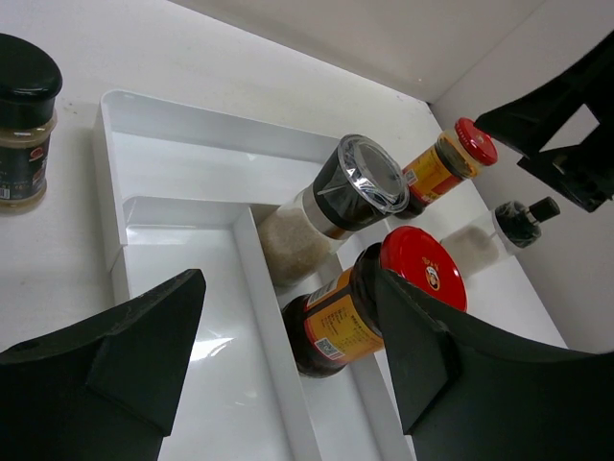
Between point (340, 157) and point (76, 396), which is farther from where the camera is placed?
point (340, 157)

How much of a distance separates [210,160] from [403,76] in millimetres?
538

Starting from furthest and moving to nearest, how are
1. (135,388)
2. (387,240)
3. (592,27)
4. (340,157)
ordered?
1. (592,27)
2. (340,157)
3. (387,240)
4. (135,388)

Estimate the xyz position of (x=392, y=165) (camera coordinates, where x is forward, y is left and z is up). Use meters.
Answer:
(0.267, -0.066, 0.050)

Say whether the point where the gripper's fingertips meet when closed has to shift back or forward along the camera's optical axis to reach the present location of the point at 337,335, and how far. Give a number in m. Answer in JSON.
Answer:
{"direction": "forward", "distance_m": 0.093}

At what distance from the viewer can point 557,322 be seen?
2.161 ft

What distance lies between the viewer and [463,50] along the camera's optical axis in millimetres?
721

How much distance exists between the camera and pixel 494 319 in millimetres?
513

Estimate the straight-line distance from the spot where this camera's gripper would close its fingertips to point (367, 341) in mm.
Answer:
105

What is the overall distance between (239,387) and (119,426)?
0.634 ft

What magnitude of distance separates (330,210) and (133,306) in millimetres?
170

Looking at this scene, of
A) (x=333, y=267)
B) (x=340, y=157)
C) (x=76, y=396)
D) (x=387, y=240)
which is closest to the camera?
(x=76, y=396)

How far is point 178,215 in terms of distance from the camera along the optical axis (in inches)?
11.31

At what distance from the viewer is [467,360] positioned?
6.8cm

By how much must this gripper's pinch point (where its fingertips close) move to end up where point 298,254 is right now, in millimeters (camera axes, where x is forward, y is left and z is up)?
(142, -4, 3)

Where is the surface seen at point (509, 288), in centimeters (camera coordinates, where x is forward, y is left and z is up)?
(58.7, -33.2, -8.3)

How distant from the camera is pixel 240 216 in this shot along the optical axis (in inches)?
12.38

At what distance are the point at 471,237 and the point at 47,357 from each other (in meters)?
0.50

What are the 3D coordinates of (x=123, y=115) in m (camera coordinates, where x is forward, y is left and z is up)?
(0.302, 0.144, 0.098)

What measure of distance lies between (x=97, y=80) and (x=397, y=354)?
34.9 centimetres

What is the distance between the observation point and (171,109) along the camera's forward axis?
0.32 meters

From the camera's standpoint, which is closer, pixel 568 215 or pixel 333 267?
pixel 333 267

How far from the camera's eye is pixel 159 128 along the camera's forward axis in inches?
12.83

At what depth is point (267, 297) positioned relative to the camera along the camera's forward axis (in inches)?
11.26

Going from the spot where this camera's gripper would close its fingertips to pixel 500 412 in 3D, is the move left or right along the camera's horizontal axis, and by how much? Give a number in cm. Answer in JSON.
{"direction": "right", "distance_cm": 3.6}

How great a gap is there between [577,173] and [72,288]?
0.38m

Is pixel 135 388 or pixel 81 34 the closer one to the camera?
pixel 135 388
